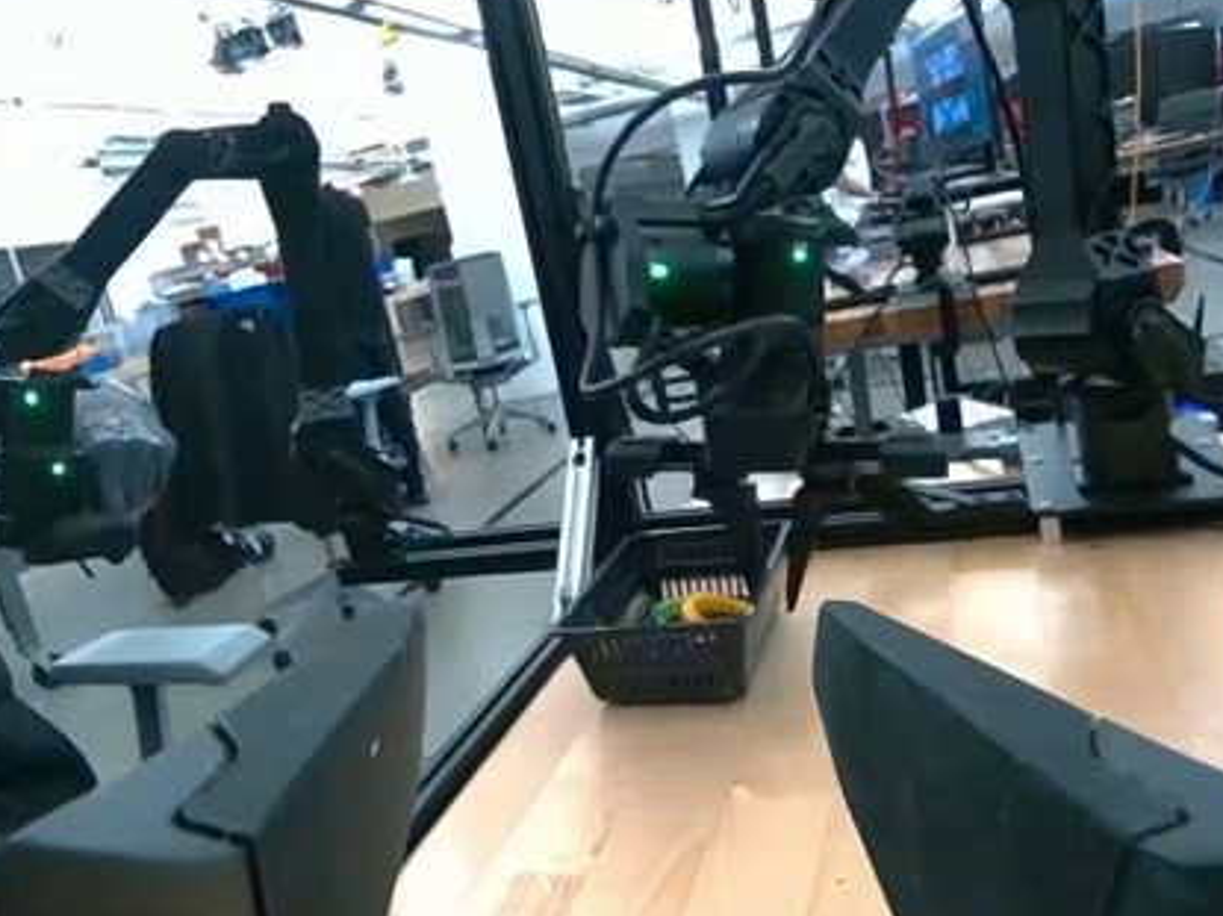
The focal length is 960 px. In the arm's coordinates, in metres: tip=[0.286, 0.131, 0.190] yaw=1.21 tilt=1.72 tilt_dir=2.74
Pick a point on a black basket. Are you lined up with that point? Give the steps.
Black basket: at (649, 664)
Spot straight below the gripper: below the picture
Offset right in the picture ~ 0.010 m
Offset up in the picture ~ 0.389 m
Picture right, in the arm's axes = (cos(yaw), sin(yaw)) = (cos(1.21), sin(1.21)) = (0.353, 0.936)
Picture up, in the arm's axes = (-sin(yaw), cos(yaw)) = (-0.936, 0.353)
Move = offset right * picture right + offset up * picture up = 0.010 * (0.353, 0.936) + 0.389 * (-0.936, 0.353) = (-0.361, 0.147) m
Target = tip + move = (0.286, 0.131) + (-0.361, 0.147) = (-0.075, 0.278) m
Distance to move = sqrt((-0.361)**2 + 0.147**2) = 0.390 m
Lined up (within 0.02 m)? 0.390 >= 0.02, so no
